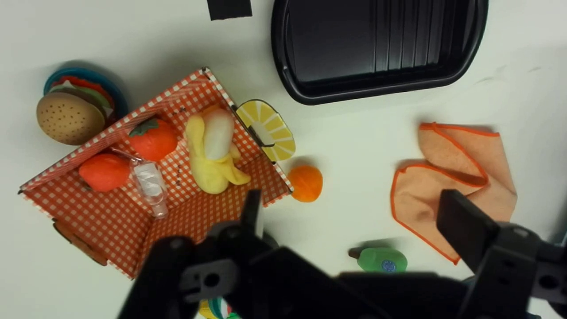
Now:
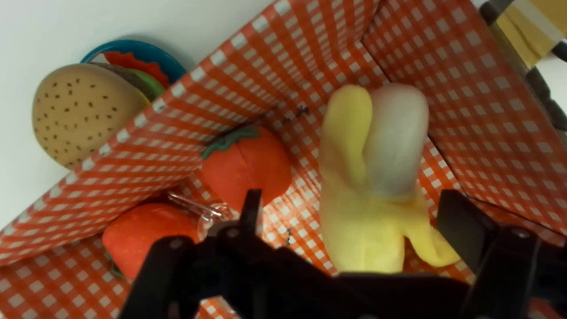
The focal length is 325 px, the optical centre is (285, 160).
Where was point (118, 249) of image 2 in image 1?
[89, 178]
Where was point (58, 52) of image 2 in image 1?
[32, 65]
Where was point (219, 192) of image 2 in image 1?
[139, 151]
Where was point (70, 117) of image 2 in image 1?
[61, 122]
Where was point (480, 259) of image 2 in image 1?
on the gripper
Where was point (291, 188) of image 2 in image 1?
[179, 146]
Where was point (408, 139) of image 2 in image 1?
[220, 138]
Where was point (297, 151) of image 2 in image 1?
[181, 129]
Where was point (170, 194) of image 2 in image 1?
[112, 148]
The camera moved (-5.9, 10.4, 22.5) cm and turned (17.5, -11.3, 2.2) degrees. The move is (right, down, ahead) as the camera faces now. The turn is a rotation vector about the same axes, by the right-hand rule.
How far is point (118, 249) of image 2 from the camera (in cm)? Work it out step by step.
In image 1: (89, 178)
Lens distortion: small
Corrected for the turn = (89, 178) rotated by (-17.5, 11.3, -2.2) degrees = (161, 282)
Shift in x = 161 - 118 = 43 px
Pixels from centre = 161 - 285 = -124 px
Depth = (focal length · move right - pixels from centre · move ahead) / shift = (325 · (-5.9) - (-124) · 22.5) / 43 = (-1917.5 - (-2790)) / 43 = 872.5 / 43 = 20.3 cm
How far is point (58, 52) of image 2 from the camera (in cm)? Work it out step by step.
In image 1: (32, 65)
Lens distortion: small
Corrected for the turn = (32, 65) rotated by (-17.5, 11.3, -2.2) degrees = (127, 179)
Shift in y = 179 - 52 = 127 px
Pixels from centre = 179 - 160 = 19 px
Depth = (focal length · move down - pixels from centre · move ahead) / shift = (325 · 10.4 - 19 · 22.5) / 127 = (3380 - 427.5) / 127 = 2952.5 / 127 = 23.2 cm
